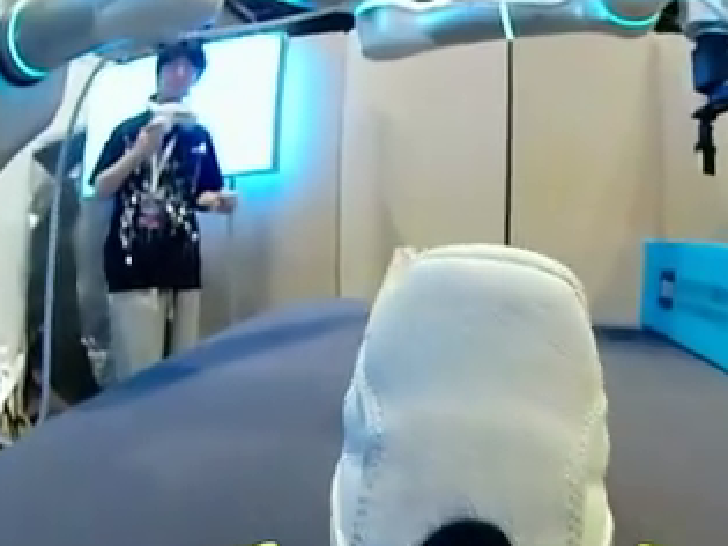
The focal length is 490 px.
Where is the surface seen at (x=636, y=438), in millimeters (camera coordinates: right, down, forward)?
(182, 106, 274)

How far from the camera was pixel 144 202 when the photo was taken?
158.3cm

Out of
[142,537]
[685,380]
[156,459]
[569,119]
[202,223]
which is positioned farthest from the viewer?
[202,223]

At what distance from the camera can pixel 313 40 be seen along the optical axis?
6.867ft

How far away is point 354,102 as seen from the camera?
206.3 centimetres

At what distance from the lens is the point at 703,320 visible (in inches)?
18.69

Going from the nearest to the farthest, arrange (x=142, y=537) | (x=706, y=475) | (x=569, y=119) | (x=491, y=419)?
(x=491, y=419) → (x=142, y=537) → (x=706, y=475) → (x=569, y=119)

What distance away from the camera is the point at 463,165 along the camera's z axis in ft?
5.758

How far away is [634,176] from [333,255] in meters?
1.289

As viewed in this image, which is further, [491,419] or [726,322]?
[726,322]

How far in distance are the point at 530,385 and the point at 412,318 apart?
0.081 ft

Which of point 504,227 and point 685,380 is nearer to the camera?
point 685,380

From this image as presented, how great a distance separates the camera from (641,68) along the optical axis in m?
1.654

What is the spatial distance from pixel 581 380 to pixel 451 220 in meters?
1.751

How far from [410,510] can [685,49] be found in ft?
7.366

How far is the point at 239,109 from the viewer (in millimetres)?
2019

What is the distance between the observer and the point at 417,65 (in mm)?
1856

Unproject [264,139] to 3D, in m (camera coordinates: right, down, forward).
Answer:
(-0.436, -0.577, 2.015)

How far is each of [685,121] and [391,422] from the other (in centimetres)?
209.5

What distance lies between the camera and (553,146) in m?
1.642

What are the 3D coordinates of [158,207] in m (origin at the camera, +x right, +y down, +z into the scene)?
(-0.723, -0.256, 1.599)

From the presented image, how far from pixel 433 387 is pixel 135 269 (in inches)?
66.87

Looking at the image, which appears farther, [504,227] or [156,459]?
[504,227]
